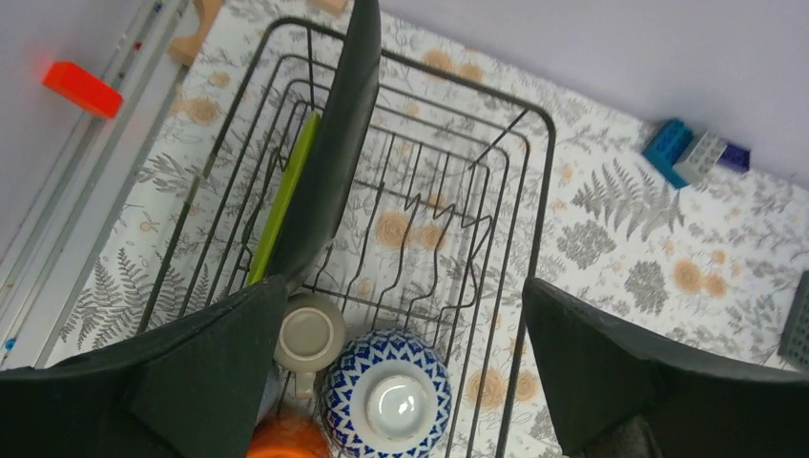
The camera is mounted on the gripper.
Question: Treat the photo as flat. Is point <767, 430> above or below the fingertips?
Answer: below

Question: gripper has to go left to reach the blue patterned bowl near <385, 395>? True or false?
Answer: true

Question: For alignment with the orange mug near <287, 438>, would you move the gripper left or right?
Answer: left

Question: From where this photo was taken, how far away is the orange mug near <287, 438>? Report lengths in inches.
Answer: 11.3

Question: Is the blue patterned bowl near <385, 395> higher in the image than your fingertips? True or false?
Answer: false

